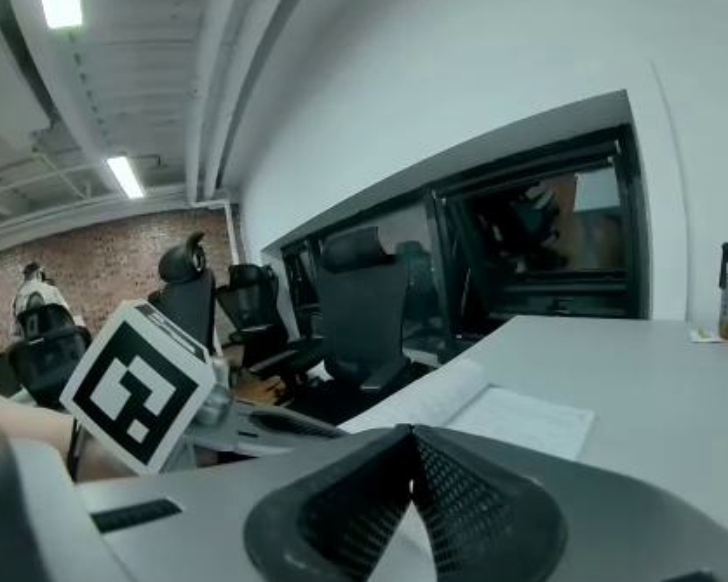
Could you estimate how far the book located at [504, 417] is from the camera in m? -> 0.30 m or so.
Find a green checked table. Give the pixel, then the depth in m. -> I can't spot any green checked table.
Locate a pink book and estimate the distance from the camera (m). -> I don't see the pink book anywhere in the frame.
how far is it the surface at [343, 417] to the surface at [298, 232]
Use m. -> Estimated: 1.85 m.
